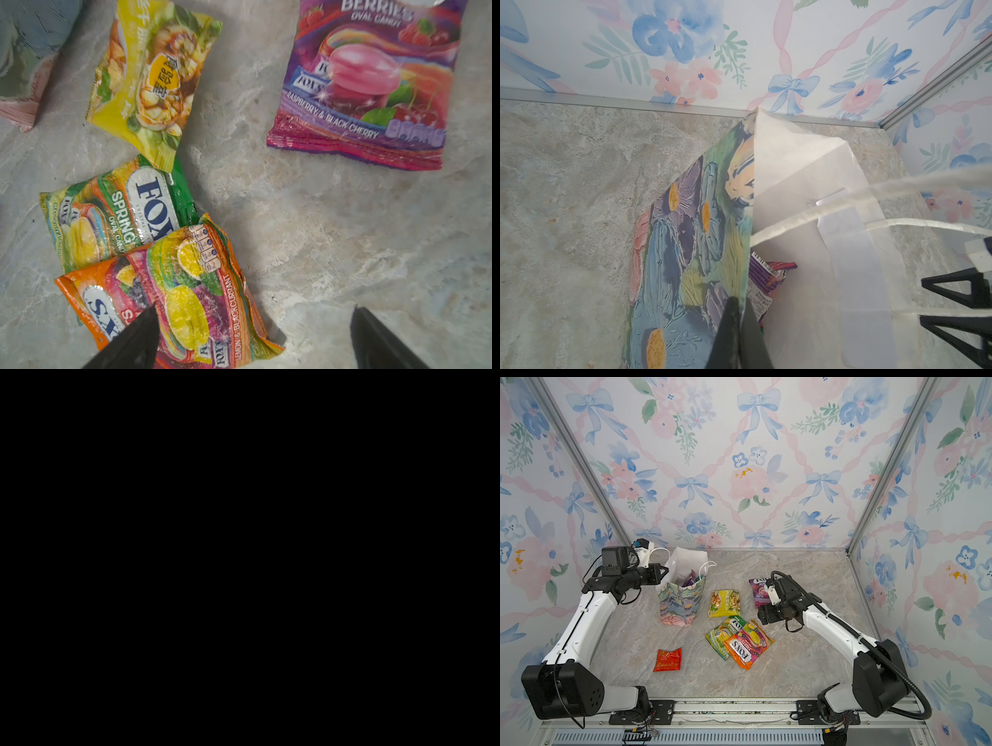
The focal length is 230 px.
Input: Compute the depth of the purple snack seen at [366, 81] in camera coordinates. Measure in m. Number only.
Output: 0.161
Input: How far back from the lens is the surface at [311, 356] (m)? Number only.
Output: 0.188
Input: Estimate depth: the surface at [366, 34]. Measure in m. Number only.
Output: 0.164
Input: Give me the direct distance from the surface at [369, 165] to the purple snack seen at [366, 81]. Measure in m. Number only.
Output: 0.063
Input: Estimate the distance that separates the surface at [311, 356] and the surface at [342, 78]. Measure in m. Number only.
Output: 0.214
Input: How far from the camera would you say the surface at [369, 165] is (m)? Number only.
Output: 0.188
